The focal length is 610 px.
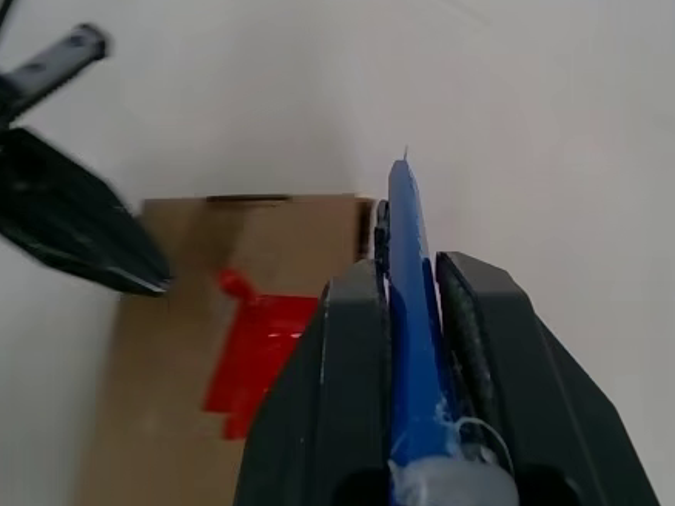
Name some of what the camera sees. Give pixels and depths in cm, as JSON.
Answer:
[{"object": "cutter", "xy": [410, 304], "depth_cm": 7.7}]

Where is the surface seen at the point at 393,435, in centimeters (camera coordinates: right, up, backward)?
(0.6, -1.8, -6.2)

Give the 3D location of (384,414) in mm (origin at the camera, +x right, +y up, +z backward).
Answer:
(5, -16, -63)

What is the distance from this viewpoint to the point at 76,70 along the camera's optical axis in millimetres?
226

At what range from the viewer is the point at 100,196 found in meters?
0.209

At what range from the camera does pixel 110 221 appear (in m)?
0.206

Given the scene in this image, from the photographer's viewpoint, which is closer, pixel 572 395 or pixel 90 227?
pixel 572 395

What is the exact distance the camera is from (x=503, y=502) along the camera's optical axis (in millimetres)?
57

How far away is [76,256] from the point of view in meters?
0.199

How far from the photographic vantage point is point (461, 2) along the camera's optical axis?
0.376 metres

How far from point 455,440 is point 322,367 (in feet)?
0.053

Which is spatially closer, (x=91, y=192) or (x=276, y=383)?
(x=276, y=383)

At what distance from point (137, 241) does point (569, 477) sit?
18.1 cm

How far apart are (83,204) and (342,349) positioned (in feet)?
0.534

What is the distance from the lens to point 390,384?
0.066m

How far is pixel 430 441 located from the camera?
0.199 ft

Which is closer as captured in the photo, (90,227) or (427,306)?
(427,306)
